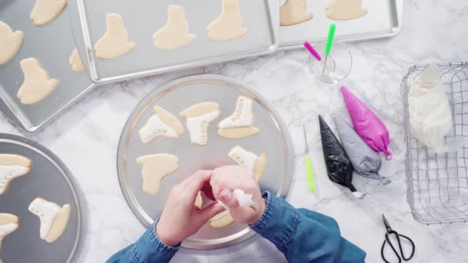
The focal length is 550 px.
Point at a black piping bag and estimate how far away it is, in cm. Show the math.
Location: (336, 160)
Opposite edges: (319, 115), (356, 198)
Size in pixels = √((356 − 319)² + (198 − 115)²) = 91 px
Actual size ≈ 17.2 cm
Distance = focal length × actual size / size in pixels = 550 × 17.2 / 91 = 104.0 cm
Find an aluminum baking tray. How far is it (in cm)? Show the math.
Location: (202, 154)
Opposite edges: (118, 170), (286, 128)
Size in pixels = √((286 − 118)² + (170 − 128)²) = 173 px
Actual size ≈ 33.1 cm
Distance = focal length × actual size / size in pixels = 550 × 33.1 / 173 = 105.2 cm
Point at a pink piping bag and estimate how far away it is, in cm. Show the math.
Location: (367, 124)
Opposite edges: (341, 87), (391, 158)
Size in pixels = √((391 − 341)² + (158 − 87)²) = 87 px
Actual size ≈ 16.6 cm
Distance = focal length × actual size / size in pixels = 550 × 16.6 / 87 = 104.9 cm
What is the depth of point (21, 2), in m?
1.04
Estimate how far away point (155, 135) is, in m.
1.04
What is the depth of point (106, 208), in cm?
106.8
